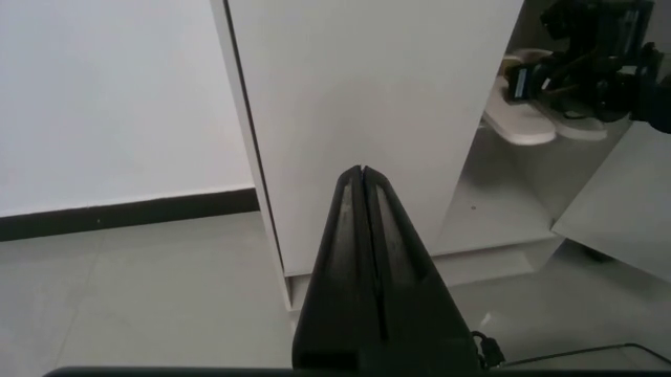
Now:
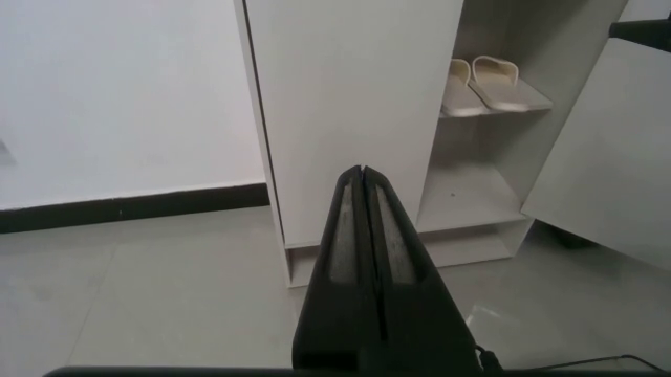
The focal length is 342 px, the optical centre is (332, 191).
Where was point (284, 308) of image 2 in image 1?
[282, 335]
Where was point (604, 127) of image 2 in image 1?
out of view
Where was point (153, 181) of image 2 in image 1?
[132, 188]
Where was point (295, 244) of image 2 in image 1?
[294, 272]
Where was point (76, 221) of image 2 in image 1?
[48, 231]
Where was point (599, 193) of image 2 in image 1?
[656, 220]
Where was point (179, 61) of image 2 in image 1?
[152, 52]
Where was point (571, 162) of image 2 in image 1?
[626, 184]
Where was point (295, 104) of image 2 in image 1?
[290, 124]
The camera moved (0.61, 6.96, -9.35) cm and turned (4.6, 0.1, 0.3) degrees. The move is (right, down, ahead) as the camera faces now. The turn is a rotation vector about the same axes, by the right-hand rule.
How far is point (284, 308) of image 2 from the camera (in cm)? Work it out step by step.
Same point in image 1: (282, 335)
Lens distortion: small
Without the rotation = (282, 335) rotated by (-4.6, -0.1, -0.3) degrees = (280, 369)
Parallax in y = 369 - 308 = 61 px
Pixels from centre = 369 - 191 = 178 px
Depth = (focal length · move down - pixels from centre · move ahead) / parallax = (342 · 6.96 - 178 · (-9.35)) / 61 = (2380.32 - (-1664.3)) / 61 = 4044.62 / 61 = 66.3 cm
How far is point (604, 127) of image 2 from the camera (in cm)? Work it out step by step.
Same point in image 1: out of view, so can't triangulate
Estimated depth ≈ 47.8 cm
